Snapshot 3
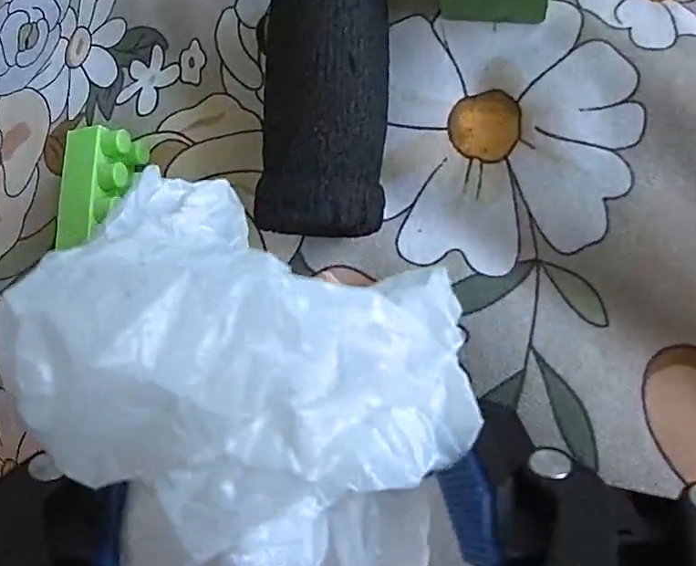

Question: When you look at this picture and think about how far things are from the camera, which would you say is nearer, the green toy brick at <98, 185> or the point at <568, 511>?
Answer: point at <568, 511>

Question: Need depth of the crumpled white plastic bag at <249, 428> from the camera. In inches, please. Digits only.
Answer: 3.1

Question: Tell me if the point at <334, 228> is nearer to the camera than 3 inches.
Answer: No

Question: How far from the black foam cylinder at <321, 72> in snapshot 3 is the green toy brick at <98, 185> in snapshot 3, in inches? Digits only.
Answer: 3.1

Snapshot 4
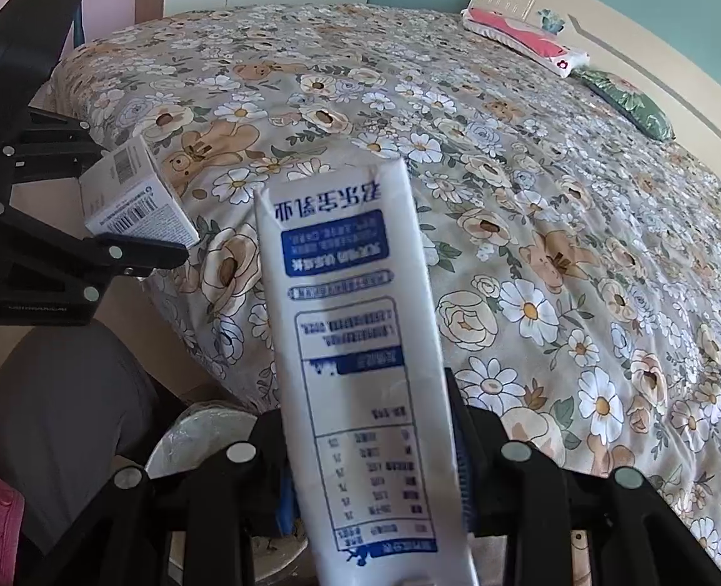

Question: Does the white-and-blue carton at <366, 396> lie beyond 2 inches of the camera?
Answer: Yes

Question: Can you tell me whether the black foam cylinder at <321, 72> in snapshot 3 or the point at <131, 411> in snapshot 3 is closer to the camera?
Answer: point at <131, 411> in snapshot 3

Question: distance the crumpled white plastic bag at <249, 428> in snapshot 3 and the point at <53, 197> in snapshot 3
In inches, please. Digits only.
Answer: 6.0

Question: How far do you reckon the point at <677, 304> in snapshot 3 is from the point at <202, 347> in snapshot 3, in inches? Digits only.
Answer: 4.2

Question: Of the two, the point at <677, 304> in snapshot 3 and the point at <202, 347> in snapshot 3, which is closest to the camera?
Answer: point at <202, 347> in snapshot 3

